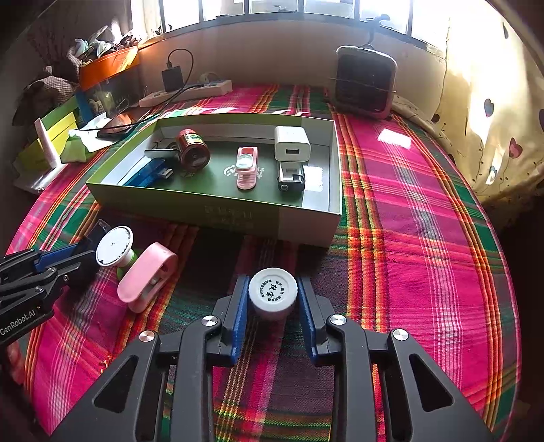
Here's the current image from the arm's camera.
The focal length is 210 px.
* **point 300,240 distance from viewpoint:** 146 mm.
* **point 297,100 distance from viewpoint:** 364 mm.
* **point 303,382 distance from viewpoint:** 91 mm.
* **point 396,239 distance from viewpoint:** 149 mm.
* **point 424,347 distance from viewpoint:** 93 mm.
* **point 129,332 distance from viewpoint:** 104 mm.
